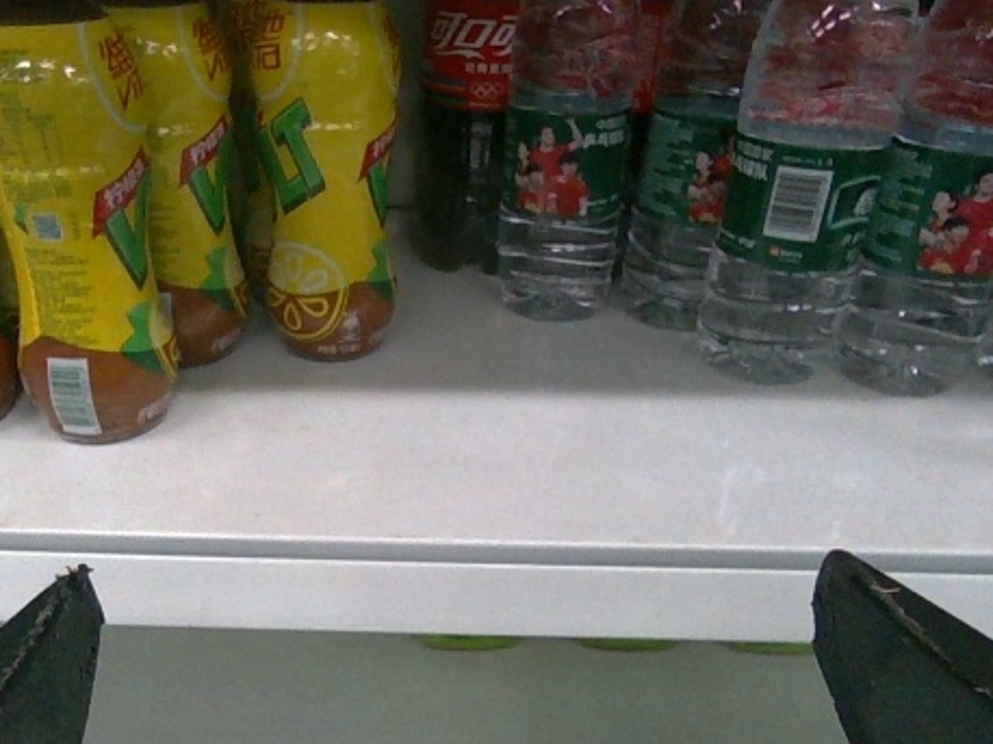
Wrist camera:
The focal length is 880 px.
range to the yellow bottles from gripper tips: 10.8 inches
